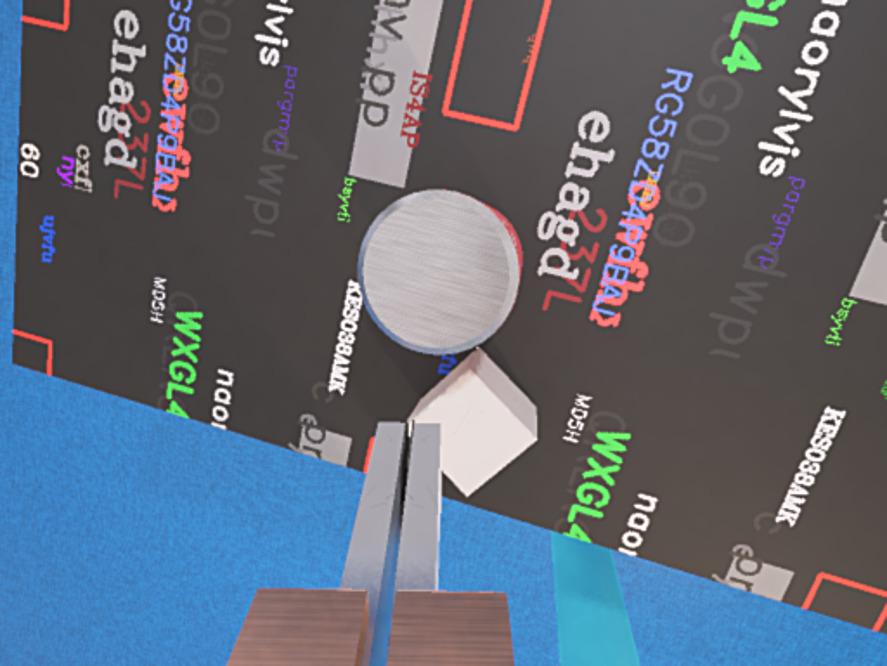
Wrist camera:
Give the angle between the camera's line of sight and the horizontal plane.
75°

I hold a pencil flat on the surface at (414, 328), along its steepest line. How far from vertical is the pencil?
90°

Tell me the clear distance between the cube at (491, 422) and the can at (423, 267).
0.02 metres

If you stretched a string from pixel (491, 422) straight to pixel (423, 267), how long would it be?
0.11 metres

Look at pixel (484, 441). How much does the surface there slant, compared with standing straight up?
90°

